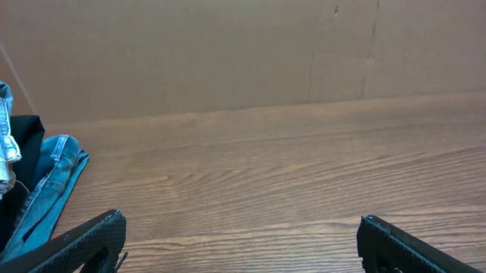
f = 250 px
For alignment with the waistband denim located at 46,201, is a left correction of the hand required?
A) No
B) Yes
B
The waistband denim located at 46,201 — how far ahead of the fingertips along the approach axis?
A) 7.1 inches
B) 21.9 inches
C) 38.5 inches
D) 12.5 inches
A
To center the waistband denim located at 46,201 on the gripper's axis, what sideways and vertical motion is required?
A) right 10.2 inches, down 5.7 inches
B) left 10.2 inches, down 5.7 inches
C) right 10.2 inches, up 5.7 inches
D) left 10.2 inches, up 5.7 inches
B
